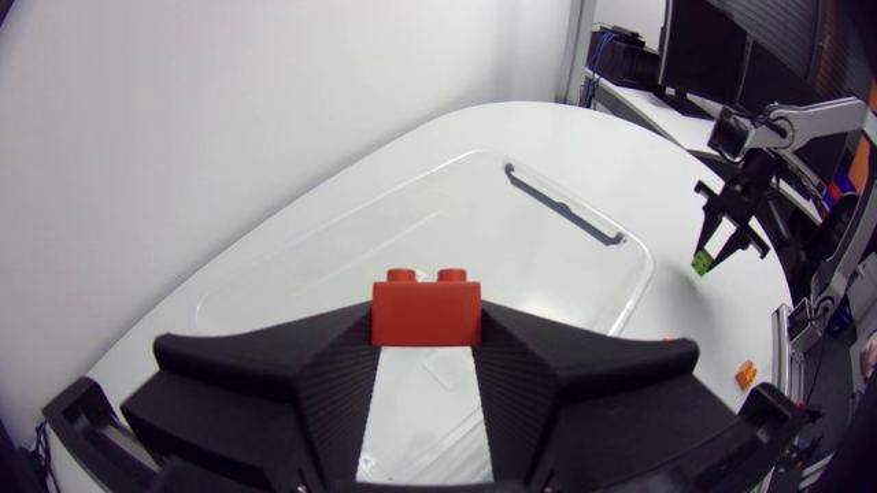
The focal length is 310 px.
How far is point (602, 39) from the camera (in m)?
0.989
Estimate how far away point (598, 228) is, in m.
0.218
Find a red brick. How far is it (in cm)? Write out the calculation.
Location: (426, 304)
Endpoints: (372, 308), (481, 308)
Span in pixels = 481 - 372 = 109 px
Real span ≈ 3.3 cm
Distance = focal length × real span / span in pixels = 310 × 3.3 / 109 = 9.4 cm
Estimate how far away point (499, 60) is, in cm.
87.0
